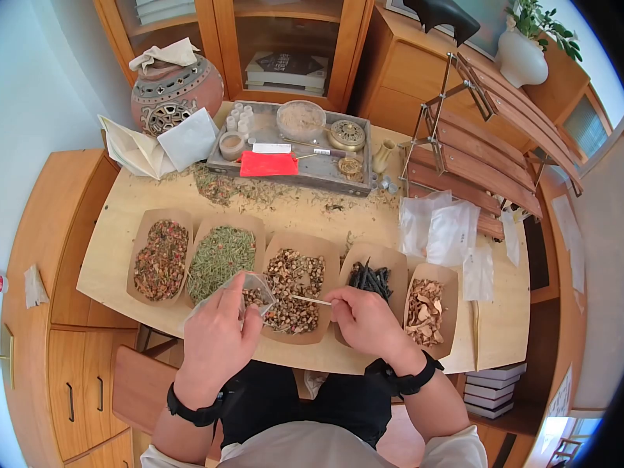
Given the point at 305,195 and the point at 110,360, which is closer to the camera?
the point at 305,195

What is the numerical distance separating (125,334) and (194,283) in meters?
0.826

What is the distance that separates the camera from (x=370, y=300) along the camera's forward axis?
29.0cm

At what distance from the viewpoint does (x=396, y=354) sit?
0.255 m

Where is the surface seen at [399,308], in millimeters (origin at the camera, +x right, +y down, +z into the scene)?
(150, 124, 372)

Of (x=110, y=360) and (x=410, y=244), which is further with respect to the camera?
(x=110, y=360)

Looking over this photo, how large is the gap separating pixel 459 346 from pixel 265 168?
0.508 meters

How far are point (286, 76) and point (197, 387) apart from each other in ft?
2.656

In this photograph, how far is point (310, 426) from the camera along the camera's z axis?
1.186ft

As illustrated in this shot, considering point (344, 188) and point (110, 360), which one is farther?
point (110, 360)

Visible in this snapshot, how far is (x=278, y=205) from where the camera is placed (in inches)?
17.04

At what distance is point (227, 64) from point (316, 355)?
0.767 m

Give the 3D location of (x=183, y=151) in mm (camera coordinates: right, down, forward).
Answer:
(-245, -161, 396)

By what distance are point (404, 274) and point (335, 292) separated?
139mm

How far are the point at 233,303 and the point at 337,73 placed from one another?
0.642m

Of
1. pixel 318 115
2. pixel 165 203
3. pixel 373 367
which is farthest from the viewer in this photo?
pixel 318 115

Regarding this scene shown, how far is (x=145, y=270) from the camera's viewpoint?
337 mm

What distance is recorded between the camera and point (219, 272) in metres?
0.359

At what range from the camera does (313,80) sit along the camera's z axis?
0.659 m

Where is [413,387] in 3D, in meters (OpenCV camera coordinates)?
(0.137, 0.196, 0.246)

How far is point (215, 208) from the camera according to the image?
0.414 m

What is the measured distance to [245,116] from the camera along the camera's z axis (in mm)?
426

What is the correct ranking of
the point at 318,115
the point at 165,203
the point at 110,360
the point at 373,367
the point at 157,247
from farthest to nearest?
the point at 110,360
the point at 318,115
the point at 165,203
the point at 157,247
the point at 373,367
